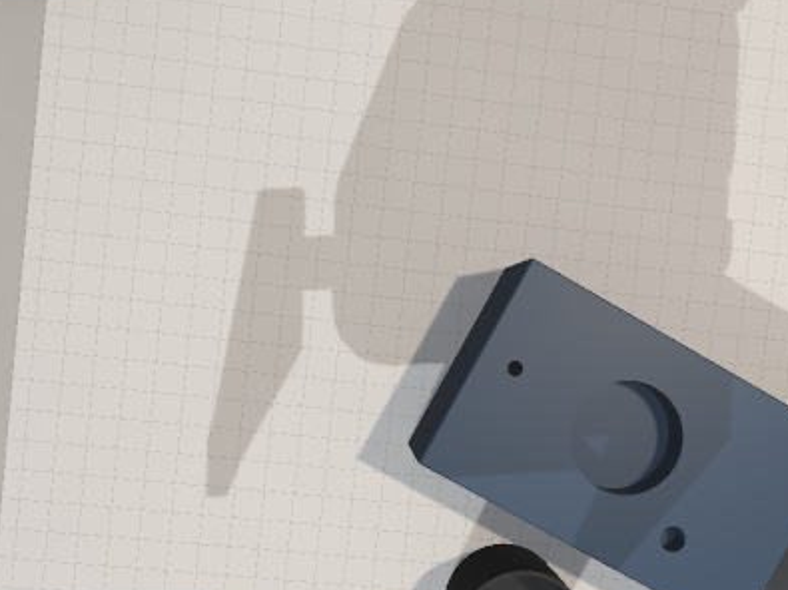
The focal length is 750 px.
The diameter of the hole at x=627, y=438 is 3.0cm.
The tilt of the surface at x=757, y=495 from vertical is 90°.
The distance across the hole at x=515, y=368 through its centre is 0.4cm.
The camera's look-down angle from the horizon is 86°.
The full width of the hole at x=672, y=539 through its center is 0.7cm.
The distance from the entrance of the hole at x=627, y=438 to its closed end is 0.9cm.
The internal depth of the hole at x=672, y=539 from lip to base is 0.6cm.
